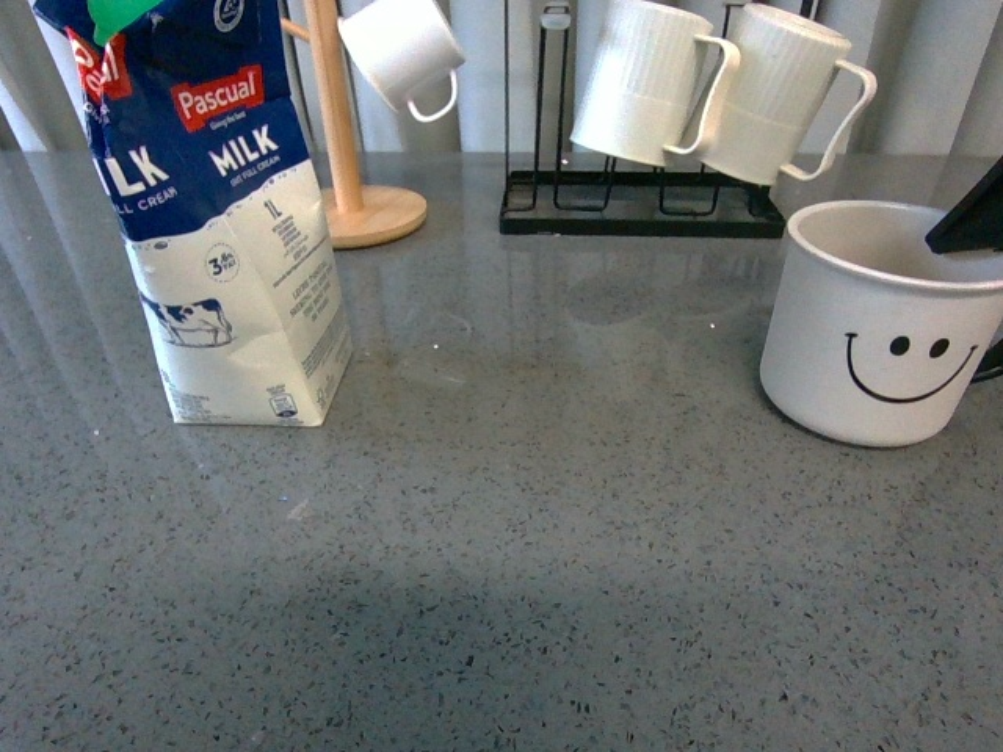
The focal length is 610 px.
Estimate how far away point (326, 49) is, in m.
0.44
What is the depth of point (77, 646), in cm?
20.6
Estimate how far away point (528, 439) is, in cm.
29.2
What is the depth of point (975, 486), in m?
0.27
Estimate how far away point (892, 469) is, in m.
0.27
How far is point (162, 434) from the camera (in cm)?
29.7
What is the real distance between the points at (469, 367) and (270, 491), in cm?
12.7
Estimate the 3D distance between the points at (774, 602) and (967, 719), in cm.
5.9
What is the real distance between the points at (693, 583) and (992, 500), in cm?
14.3
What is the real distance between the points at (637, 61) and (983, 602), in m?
0.36
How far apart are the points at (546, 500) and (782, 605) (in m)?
0.10
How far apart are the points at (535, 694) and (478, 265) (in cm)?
33.2
